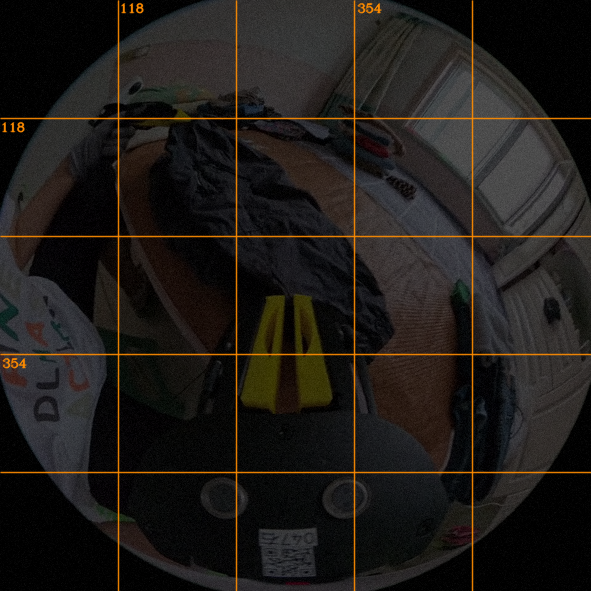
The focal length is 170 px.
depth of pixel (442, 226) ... 42 inches
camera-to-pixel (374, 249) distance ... 19 inches
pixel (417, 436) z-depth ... 10 inches
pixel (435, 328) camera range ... 17 inches
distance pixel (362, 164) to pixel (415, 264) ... 30 inches
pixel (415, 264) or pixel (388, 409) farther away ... Pixel (415, 264)
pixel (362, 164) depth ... 33 inches
